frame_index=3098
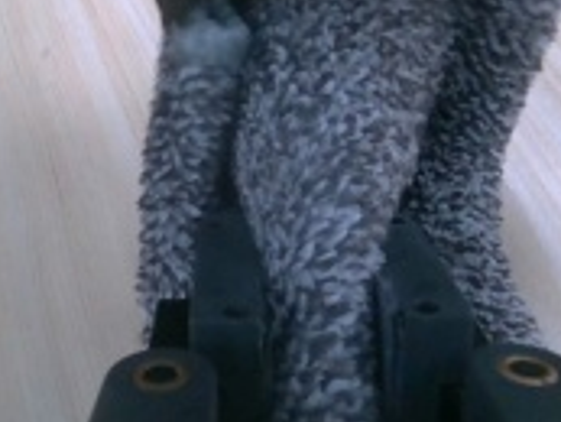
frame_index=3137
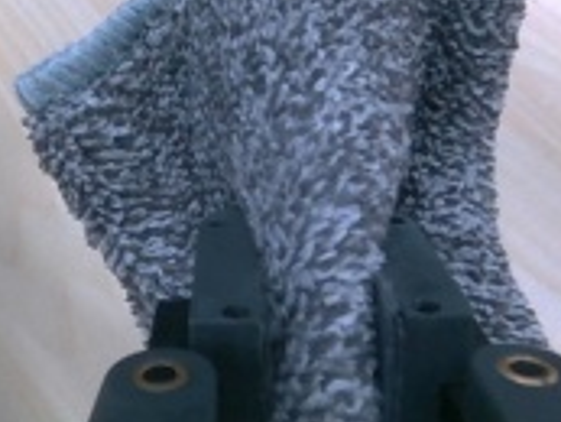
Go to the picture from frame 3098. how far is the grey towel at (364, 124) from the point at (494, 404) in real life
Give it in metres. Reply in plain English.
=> Looks like 0.036 metres.
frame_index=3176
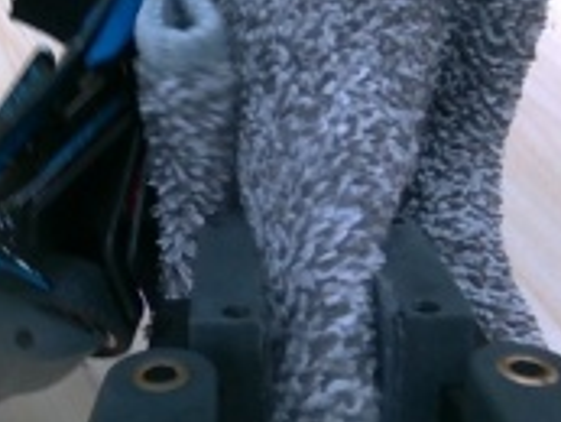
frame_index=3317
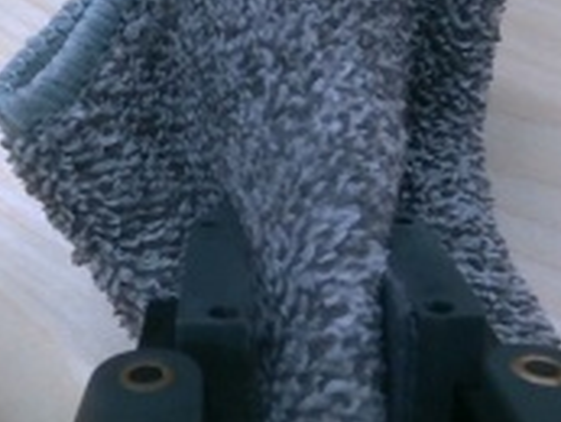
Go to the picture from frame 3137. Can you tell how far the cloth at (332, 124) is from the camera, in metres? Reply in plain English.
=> Its depth is about 0.088 metres.
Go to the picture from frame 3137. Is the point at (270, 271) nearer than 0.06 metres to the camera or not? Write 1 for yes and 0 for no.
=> 0
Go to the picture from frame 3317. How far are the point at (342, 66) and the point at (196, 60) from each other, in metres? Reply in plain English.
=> The distance is about 0.022 metres.
